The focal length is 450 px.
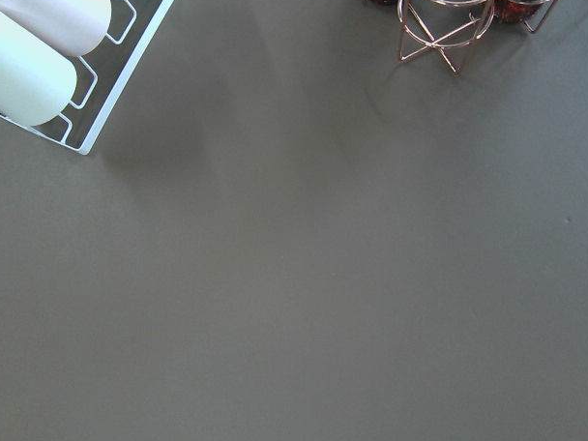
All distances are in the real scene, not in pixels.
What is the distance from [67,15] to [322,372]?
39.1 centimetres

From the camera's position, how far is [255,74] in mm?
487

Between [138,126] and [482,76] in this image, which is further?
[138,126]

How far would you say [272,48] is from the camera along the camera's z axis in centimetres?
49.1

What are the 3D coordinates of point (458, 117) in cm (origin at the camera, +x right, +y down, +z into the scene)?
(16.4, -10.3, 44.6)

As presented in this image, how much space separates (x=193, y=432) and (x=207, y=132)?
298 millimetres

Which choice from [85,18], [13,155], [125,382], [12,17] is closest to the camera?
[12,17]

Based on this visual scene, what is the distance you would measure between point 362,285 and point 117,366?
251mm

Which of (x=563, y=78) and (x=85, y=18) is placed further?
(x=563, y=78)

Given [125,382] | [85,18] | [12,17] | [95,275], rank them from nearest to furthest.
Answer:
[12,17] < [85,18] < [125,382] < [95,275]

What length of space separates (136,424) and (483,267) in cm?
35.6

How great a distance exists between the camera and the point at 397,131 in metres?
0.452

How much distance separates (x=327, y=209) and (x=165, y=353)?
0.691 ft

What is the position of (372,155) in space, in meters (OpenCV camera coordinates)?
(0.079, -0.066, 0.450)

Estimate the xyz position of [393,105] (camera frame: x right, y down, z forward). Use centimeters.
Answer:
(10.1, -11.7, 45.9)

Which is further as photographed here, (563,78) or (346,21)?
(346,21)

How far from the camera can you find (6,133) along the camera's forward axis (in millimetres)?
518

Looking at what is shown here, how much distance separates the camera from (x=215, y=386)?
0.425m

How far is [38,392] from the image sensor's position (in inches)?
17.62

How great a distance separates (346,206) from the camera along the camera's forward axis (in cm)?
44.3

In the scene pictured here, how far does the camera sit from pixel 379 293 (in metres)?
0.421

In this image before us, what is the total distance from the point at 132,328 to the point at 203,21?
34.3 cm

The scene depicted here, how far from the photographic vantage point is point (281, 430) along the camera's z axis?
408 mm
